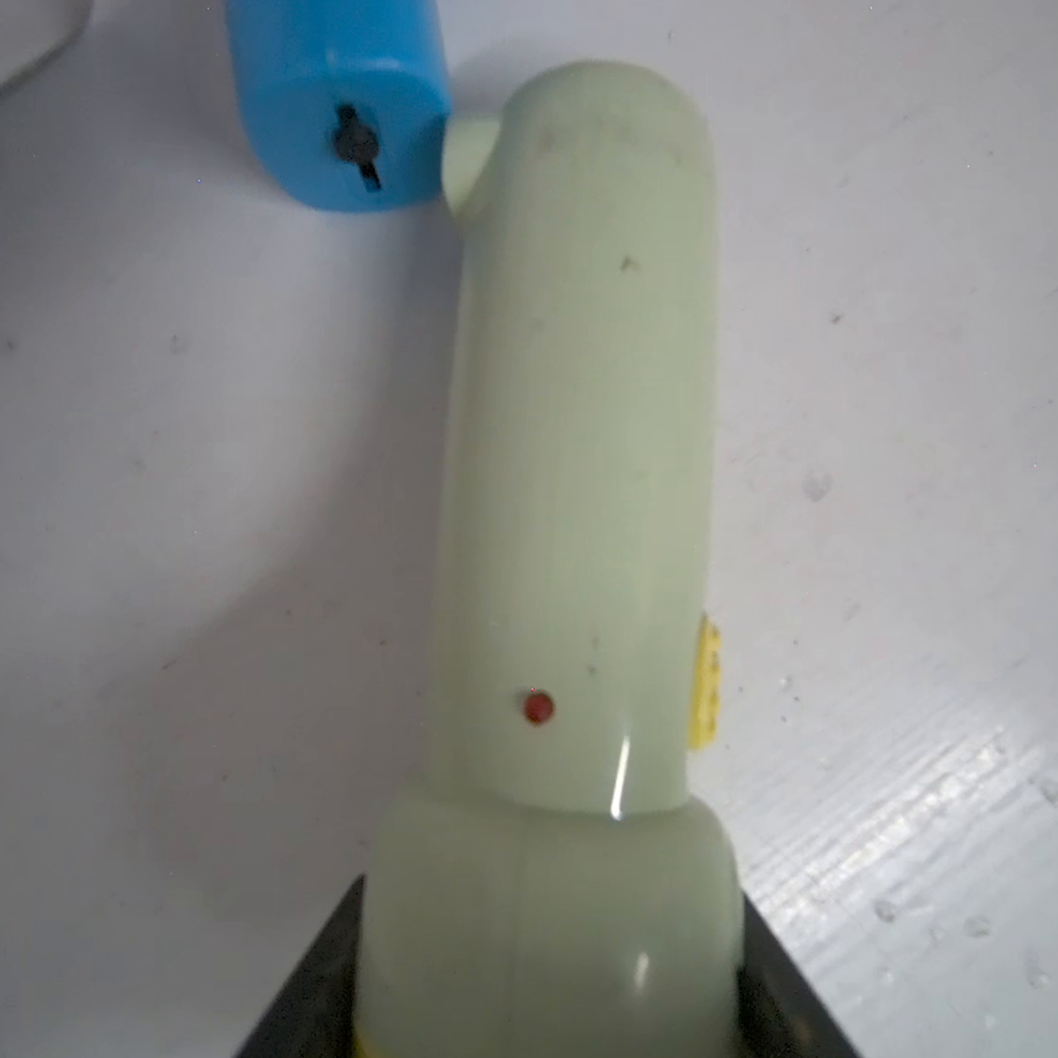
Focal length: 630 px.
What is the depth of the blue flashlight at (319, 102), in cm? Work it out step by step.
Actual span ~ 2.8 cm
Edge pixels: (238, 102), (450, 102)
Span in pixels = 450 - 238 = 212 px
Distance from the camera = focal length * actual span / span in pixels = 630 * 2.8 / 212 = 8.3 cm
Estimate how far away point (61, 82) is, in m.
0.109
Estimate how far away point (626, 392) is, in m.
0.079
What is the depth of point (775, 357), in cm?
11.4
